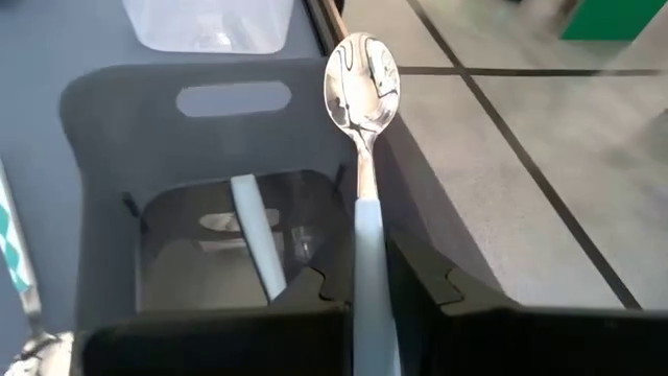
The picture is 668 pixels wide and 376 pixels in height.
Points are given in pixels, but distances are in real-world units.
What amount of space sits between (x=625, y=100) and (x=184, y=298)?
9.057ft

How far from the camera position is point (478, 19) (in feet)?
7.796

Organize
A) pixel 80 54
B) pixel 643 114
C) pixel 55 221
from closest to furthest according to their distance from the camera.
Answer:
pixel 55 221, pixel 80 54, pixel 643 114

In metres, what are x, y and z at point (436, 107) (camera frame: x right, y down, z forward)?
(0.518, -0.406, 1.698)

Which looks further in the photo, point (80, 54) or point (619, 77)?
point (619, 77)

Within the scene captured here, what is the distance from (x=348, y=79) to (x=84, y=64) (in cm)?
24.4

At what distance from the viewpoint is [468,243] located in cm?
14.0

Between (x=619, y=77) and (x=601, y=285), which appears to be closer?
(x=601, y=285)

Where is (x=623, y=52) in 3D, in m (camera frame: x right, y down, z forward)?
(2.159, -1.007, 2.507)

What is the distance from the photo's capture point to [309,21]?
346mm

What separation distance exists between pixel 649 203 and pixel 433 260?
6.828 feet

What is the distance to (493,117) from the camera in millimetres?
1734

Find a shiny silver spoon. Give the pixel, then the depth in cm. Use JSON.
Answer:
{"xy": [361, 83], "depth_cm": 12.5}

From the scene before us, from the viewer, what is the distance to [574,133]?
5.889 ft

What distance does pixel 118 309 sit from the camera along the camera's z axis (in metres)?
0.166

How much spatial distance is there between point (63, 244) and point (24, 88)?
134mm

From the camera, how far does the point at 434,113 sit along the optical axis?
1662mm

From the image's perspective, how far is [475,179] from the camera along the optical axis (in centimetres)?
145.0
